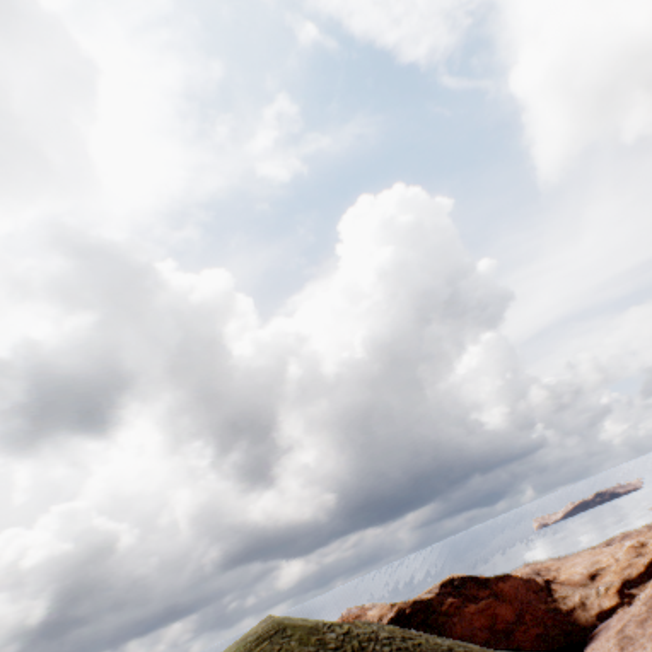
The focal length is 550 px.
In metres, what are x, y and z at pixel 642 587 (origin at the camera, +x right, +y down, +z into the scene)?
(32.82, 27.40, 49.50)

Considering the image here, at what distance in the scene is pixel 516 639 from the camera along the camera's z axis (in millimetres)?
43253

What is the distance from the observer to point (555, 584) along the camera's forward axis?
56.0m

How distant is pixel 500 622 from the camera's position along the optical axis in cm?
4438

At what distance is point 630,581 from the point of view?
50386 millimetres

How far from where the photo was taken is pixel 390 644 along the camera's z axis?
106ft

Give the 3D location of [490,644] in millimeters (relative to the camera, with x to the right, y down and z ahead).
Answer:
(14251, 27788, 42096)

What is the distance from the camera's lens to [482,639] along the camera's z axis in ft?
138

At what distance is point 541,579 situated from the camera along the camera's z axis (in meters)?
57.5

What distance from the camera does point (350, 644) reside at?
32.9 m

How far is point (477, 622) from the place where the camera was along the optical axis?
43.1m

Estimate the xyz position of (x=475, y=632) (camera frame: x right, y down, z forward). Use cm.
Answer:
(1291, 2673, 4233)

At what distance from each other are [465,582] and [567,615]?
1096 centimetres
